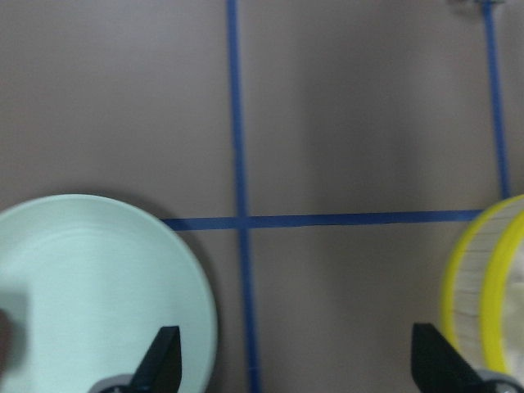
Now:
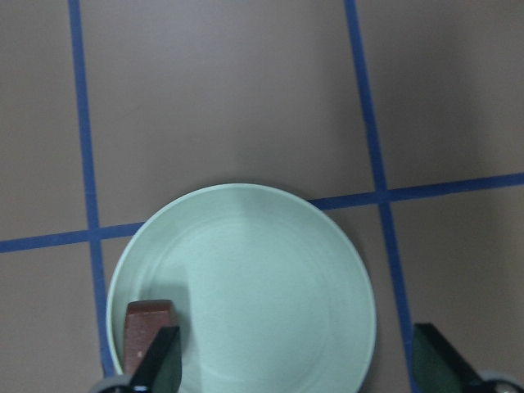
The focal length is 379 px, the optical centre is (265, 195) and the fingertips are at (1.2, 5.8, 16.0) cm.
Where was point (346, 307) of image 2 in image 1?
[190, 330]
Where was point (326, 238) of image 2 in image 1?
[175, 258]
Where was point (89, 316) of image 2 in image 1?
out of view
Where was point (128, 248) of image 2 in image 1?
out of view
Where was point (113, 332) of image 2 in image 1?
out of view
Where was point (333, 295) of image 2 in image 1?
[179, 315]
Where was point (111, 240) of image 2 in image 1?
out of view
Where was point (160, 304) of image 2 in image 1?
out of view
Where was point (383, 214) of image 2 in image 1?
[241, 239]
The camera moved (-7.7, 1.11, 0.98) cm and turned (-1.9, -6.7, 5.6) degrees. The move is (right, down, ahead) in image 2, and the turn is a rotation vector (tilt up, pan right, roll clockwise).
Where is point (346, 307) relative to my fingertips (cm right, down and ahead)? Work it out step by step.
In image 1: (190, 330)
Lens distortion: small
Without the rotation = (190, 330) rotated by (1.9, 6.7, -5.6) degrees = (248, 319)
Disparity in x = 248 − 346 = -98 px
Pixels from centre = 248 − 265 = -17 px
Depth = (focal length × move right − pixels from centre × move ahead) / disparity = (379 × (-7.7) − (-17) × 0.98) / (-98) = (-2918.3 − (-16.66)) / (-98) = -2901.64 / (-98) = 29.6 cm
Right of the camera = (x − centre x) × depth / focal length = (346 − 265) × 29.6 / 379 = 6.3 cm
Down from the camera = (y − centre y) × depth / focal length = (307 − 195) × 29.6 / 379 = 8.7 cm
Offset = (right, down, depth) − fingertips = (6.3, 8.7, 29.6) − (1.2, 5.8, 16.0) = (5.1, 2.9, 13.6) cm
Between the fingers? no
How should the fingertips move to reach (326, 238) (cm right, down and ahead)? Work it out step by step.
In image 1: (175, 258)
Lens distortion: small
Without the rotation = (175, 258) rotated by (1.9, 6.7, -5.6) degrees = (227, 250)
Disparity in x = 227 − 326 = -99 px
Pixels from centre = 227 − 265 = -38 px
Depth = (focal length × move right − pixels from centre × move ahead) / disparity = (379 × (-7.7) − (-38) × 0.98) / (-99) = (-2918.3 − (-37.24)) / (-99) = -2881.06 / (-99) = 29.1 cm
Right of the camera = (x − centre x) × depth / focal length = (326 − 265) × 29.1 / 379 = 4.7 cm
Down from the camera = (y − centre y) × depth / focal length = (238 − 195) × 29.1 / 379 = 3.3 cm
Offset = (right, down, depth) − fingertips = (4.7, 3.3, 29.1) − (1.2, 5.8, 16.0) = (3.5, -2.5, 13.1) cm
Between the fingers? no
